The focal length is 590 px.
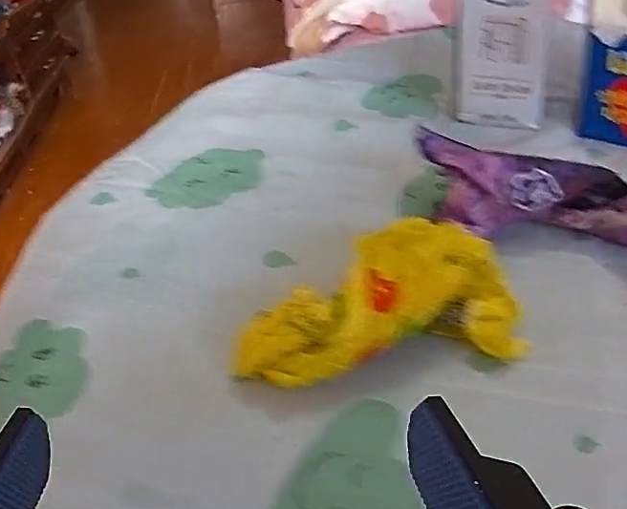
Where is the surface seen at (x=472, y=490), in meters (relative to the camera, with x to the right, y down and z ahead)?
(0.026, 0.036, 0.085)

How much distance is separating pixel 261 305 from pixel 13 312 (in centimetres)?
11.1

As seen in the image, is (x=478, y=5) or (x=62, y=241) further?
(x=478, y=5)

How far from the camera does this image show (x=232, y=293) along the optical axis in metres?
0.244

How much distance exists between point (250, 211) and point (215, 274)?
0.047 metres

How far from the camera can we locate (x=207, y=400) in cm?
20.2

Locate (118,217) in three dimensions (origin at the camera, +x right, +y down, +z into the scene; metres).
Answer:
(-0.098, -0.019, 0.285)

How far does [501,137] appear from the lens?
337mm

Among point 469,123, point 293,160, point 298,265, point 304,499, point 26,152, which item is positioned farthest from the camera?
point 26,152

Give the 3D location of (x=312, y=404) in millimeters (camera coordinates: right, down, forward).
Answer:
(0, 52, 201)

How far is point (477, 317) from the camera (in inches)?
8.31

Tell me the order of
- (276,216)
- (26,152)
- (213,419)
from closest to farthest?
(213,419) → (276,216) → (26,152)

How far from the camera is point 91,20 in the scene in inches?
112.50

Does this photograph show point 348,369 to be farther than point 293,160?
No

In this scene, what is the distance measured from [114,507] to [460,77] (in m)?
0.293

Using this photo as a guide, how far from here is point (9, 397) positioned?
19.9 cm

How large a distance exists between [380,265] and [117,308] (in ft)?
0.361

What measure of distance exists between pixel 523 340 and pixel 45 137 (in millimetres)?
1850

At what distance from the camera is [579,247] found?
0.842 feet

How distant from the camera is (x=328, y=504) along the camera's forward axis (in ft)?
0.560

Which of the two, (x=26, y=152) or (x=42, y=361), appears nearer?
(x=42, y=361)

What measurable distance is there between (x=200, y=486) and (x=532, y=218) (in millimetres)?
194

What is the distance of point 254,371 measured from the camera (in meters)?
0.203
